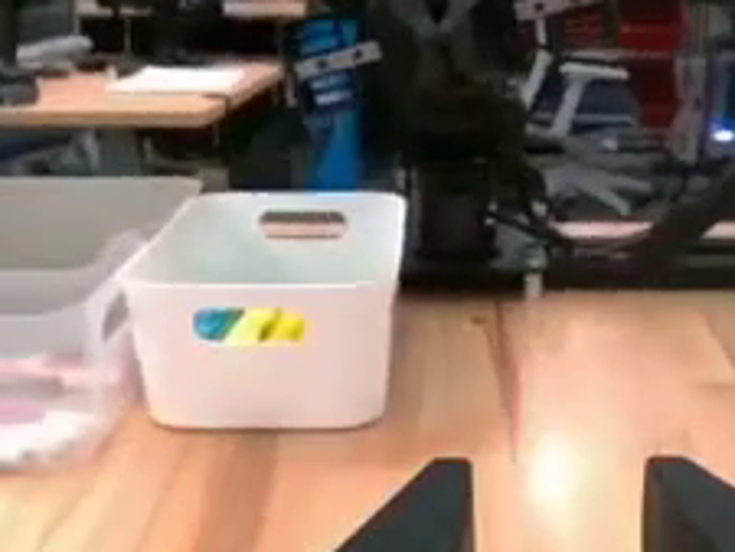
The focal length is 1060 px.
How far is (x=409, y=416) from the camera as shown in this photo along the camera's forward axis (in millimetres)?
563

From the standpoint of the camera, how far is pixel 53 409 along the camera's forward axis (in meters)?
0.53

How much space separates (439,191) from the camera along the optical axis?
73.8cm

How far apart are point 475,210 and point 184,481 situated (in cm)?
32.1

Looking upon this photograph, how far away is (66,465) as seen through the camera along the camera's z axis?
1.711 feet

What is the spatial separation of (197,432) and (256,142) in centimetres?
174.7

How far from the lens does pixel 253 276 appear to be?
711 mm

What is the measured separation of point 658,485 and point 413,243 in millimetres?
668

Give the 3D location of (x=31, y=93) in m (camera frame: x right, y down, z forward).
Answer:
(-0.623, -0.340, 2.068)

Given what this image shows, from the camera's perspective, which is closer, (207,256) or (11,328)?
(11,328)

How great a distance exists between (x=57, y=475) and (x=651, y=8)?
397.8 cm

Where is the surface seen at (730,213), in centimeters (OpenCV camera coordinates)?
(25.4, -4.3, 72.1)

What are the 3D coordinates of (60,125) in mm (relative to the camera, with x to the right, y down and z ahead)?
(-536, -263, 1946)

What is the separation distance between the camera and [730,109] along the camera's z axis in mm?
4078

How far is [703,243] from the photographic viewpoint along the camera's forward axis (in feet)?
2.55

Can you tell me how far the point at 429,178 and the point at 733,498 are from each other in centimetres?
65.5

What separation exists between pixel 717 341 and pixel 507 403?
0.16 m

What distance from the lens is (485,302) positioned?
73.2cm

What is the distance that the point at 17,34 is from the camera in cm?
258.4
